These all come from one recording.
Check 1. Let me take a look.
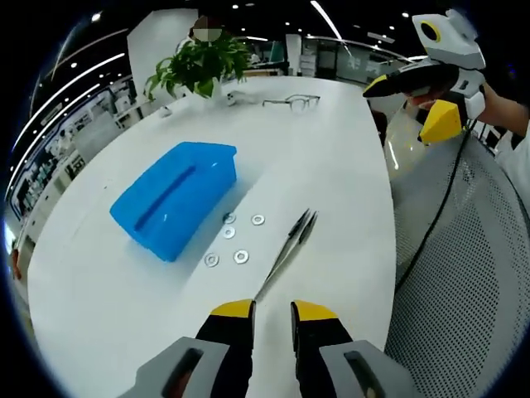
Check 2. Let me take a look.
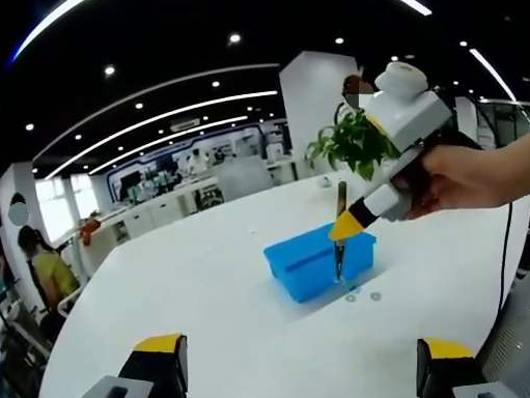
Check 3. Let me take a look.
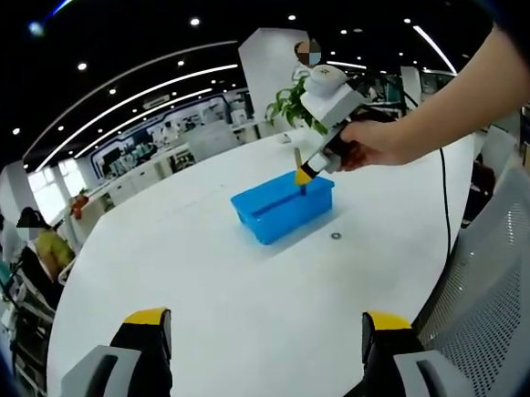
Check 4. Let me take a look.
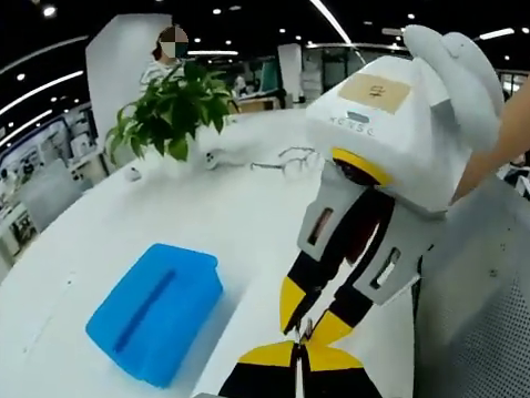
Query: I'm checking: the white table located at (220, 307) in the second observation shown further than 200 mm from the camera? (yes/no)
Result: Yes.
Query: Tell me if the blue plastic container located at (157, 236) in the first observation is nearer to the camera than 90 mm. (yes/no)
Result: No.
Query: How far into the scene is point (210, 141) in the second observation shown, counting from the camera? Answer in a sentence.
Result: Point (210, 141) in the second observation shown is at a depth of 5119 mm.
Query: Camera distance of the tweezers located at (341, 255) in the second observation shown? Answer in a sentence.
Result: The tweezers located at (341, 255) in the second observation shown is at a depth of 241 mm.
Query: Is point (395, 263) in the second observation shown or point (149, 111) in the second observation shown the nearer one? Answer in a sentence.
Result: Of point (395, 263) in the second observation shown and point (149, 111) in the second observation shown, the camera is closer to point (395, 263) in the second observation shown.
